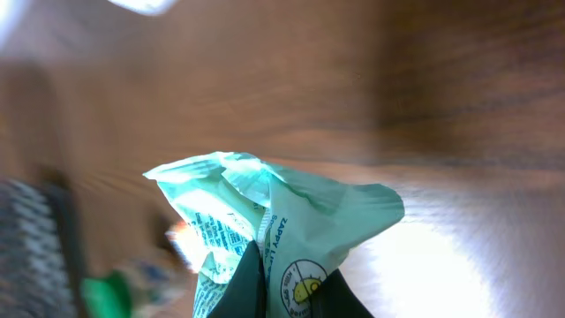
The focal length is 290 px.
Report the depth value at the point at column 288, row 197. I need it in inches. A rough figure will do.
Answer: 3
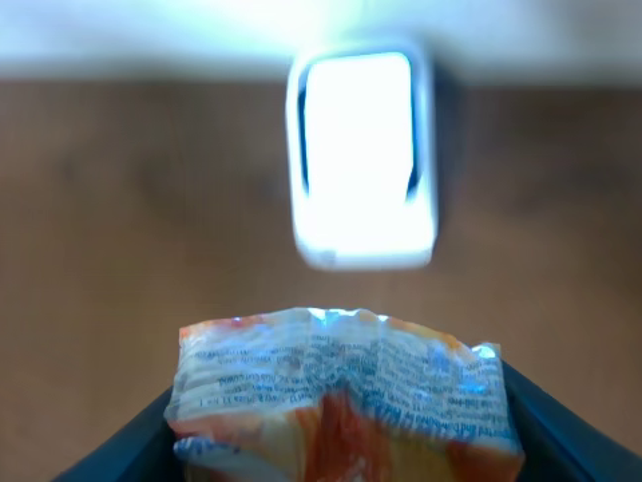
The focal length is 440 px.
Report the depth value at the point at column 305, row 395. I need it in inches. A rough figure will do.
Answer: 3
